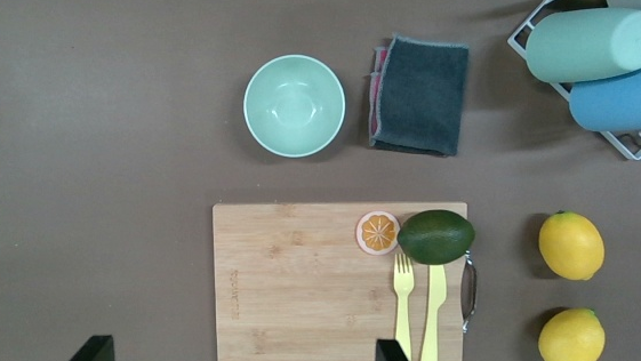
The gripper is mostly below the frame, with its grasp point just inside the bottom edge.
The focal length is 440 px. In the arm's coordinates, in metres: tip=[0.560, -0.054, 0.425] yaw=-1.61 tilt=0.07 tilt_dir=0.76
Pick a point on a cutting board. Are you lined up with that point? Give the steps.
Cutting board: at (306, 303)
Going straight down, the gripper lands at: (282, 211)
Offset right in the image ≈ 0.031 m
Offset up in the image ≈ -0.123 m
Image right, in the arm's axes = (cos(yaw), sin(yaw)) = (cos(-1.61), sin(-1.61)) = (-0.039, -0.999)
Image up, in the arm's axes = (-sin(yaw), cos(yaw)) = (0.999, -0.039)
Move = offset right × image right + offset up × image up = 0.031 × (-0.039, -0.999) + (-0.123) × (0.999, -0.039) = (-0.124, -0.026) m
Target = tip + move = (0.560, -0.054) + (-0.124, -0.026) = (0.436, -0.080) m
Distance to move = √((-0.124)² + (-0.026)²) = 0.127 m
Lined up (within 0.02 m)? 0.127 ≥ 0.02, so no
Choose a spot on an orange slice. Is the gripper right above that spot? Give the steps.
Orange slice: at (378, 229)
Going straight down, the gripper lands at: (282, 211)
Offset right in the image ≈ 0.124 m
Offset up in the image ≈ -0.023 m
Image right, in the arm's axes = (cos(yaw), sin(yaw)) = (cos(-1.61), sin(-1.61)) = (-0.039, -0.999)
Image up, in the arm's axes = (-sin(yaw), cos(yaw)) = (0.999, -0.039)
Move = offset right × image right + offset up × image up = 0.124 × (-0.039, -0.999) + (-0.023) × (0.999, -0.039) = (-0.028, -0.123) m
Target = tip + move = (0.560, -0.054) + (-0.028, -0.123) = (0.532, -0.177) m
Distance to move = √((-0.028)² + (-0.123)²) = 0.126 m
Lined up (within 0.02 m)? 0.126 ≥ 0.02, so no
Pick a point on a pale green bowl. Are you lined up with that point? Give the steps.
Pale green bowl: at (294, 106)
Going straight down, the gripper lands at: (282, 211)
Offset right in the image ≈ 0.018 m
Offset up in the image ≈ 0.135 m
Image right, in the arm's axes = (cos(yaw), sin(yaw)) = (cos(-1.61), sin(-1.61)) = (-0.039, -0.999)
Image up, in the arm's axes = (-sin(yaw), cos(yaw)) = (0.999, -0.039)
Move = offset right × image right + offset up × image up = 0.018 × (-0.039, -0.999) + 0.135 × (0.999, -0.039) = (0.134, -0.023) m
Target = tip + move = (0.560, -0.054) + (0.134, -0.023) = (0.694, -0.077) m
Distance to move = √(0.134² + (-0.023)²) = 0.136 m
Lined up (within 0.02 m)? 0.136 ≥ 0.02, so no
